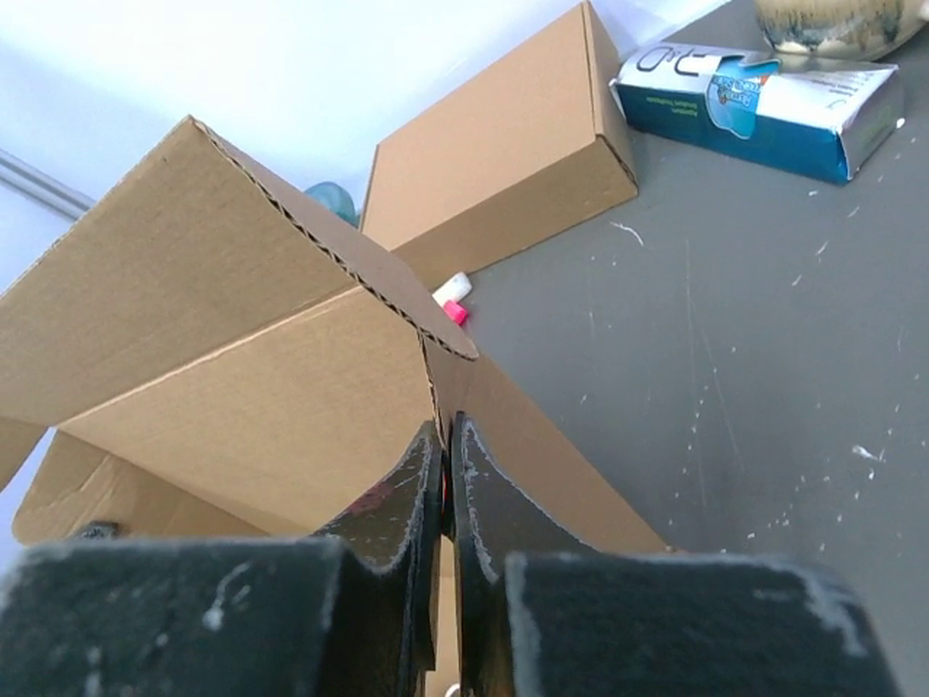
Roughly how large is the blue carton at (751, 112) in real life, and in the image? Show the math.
Real size ≈ 19.2 cm
Opposite edges: (616, 99), (896, 127)
Size in pixels = √((896 − 616)² + (127 − 99)²) = 281 px
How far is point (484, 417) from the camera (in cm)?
15.8
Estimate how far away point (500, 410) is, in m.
0.169
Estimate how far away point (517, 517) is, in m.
0.085
